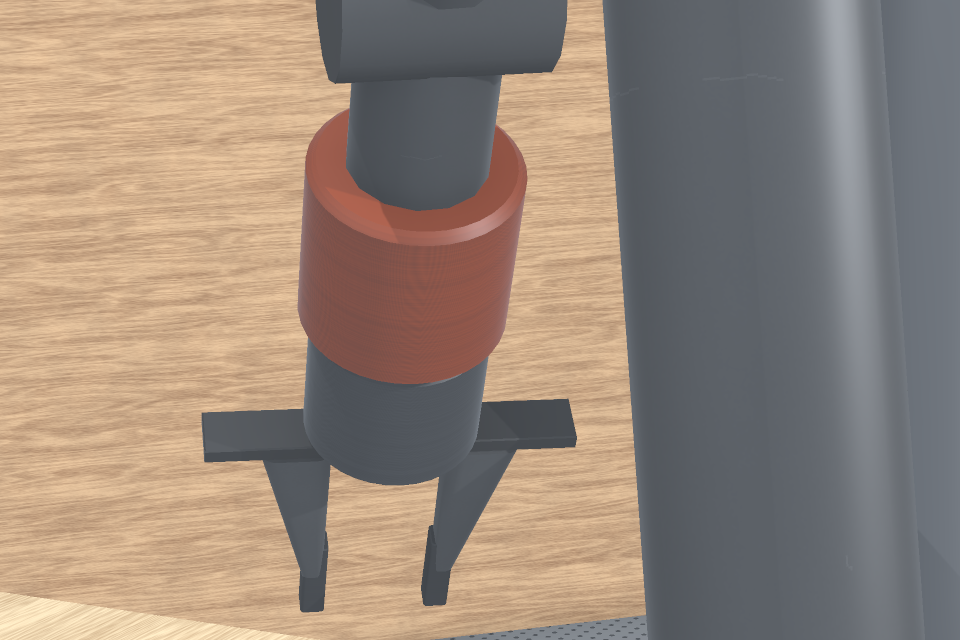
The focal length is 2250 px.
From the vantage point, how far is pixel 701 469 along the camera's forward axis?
34.2 cm

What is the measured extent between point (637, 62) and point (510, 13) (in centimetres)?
27.1

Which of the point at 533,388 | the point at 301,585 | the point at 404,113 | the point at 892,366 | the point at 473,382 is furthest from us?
the point at 533,388

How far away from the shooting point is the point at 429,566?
2.699 feet

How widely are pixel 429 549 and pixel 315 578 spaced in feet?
0.140

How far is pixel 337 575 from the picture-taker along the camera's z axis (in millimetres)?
3808

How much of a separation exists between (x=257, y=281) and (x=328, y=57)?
3.068 metres

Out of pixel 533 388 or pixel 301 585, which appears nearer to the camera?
pixel 301 585

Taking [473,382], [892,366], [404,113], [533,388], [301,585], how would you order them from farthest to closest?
[533,388] > [301,585] > [473,382] > [404,113] > [892,366]

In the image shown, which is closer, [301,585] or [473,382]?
[473,382]

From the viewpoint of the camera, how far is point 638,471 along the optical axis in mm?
357

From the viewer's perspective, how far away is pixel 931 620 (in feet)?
2.217

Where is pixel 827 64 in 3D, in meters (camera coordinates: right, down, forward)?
(0.052, -0.039, 0.339)

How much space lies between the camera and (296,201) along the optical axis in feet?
12.071

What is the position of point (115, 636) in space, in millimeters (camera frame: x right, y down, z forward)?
(-187, 162, 1154)

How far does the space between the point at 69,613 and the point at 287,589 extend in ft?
8.586

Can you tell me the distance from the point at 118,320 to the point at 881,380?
336.4cm

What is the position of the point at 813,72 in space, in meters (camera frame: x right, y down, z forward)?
(0.050, -0.037, 0.338)

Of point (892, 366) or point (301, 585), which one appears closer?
point (892, 366)

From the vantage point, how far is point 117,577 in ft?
12.199

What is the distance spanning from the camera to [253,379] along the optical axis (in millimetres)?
3714

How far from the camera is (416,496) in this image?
12.522 ft

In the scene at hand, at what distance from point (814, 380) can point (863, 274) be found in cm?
1.8
